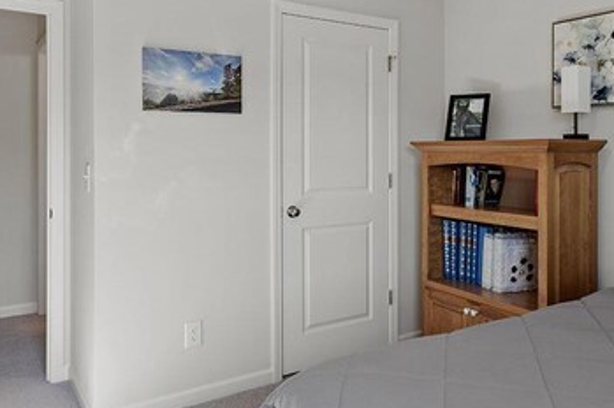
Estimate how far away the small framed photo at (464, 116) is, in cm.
338.7
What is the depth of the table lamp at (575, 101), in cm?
268.9
